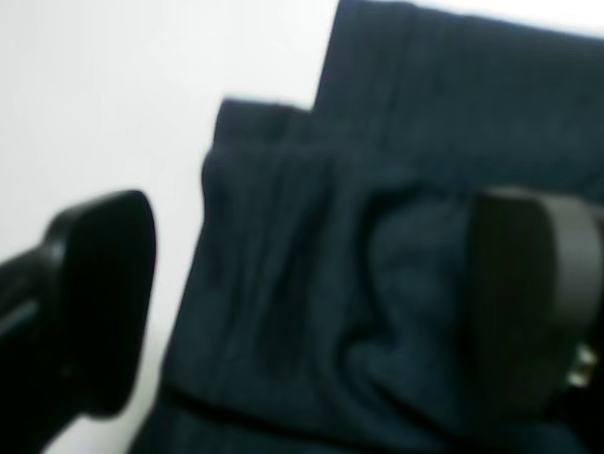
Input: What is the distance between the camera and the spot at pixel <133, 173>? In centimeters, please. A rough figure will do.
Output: 18 cm.
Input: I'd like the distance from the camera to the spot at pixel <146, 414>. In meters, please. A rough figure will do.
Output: 0.17 m.
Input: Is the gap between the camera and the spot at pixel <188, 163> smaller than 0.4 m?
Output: Yep.
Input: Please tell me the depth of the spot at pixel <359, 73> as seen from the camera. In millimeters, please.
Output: 167 mm.
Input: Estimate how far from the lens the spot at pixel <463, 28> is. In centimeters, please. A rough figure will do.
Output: 16 cm.
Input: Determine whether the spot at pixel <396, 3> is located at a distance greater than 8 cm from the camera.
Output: Yep.
